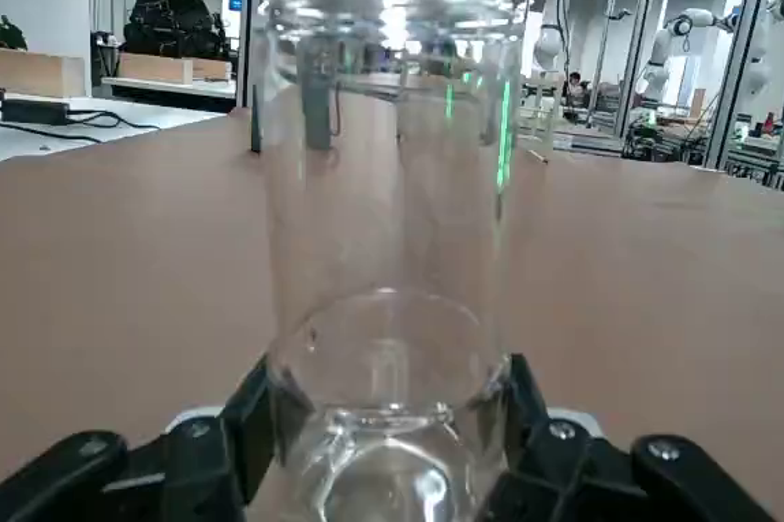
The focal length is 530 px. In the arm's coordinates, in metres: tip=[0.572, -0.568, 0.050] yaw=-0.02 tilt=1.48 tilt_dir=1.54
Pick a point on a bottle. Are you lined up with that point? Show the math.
Bottle: at (389, 181)
Where the gripper would land, going straight down: below the image
Gap right in the image ≈ -0.005 m
Gap up in the image ≈ -0.029 m (measured parallel to the ground, though from here the point appears above the landing spot)
Image right, in the arm's axes = (cos(yaw), sin(yaw)) = (cos(-0.02), sin(-0.02)) = (1.000, -0.020)
Image up, in the arm's axes = (-sin(yaw), cos(yaw)) = (0.020, 1.000)
Move = gap right × image right + gap up × image up = -0.005 × (1.000, -0.020) + (-0.029) × (0.020, 1.000) = (-0.006, -0.029) m
Goal = tip + move = (0.572, -0.568) + (-0.006, -0.029) = (0.566, -0.597) m
Distance to move = √((-0.006)² + (-0.029)²) = 0.030 m
Lined up (within 0.02 m)? 0.030 ≥ 0.02, so no
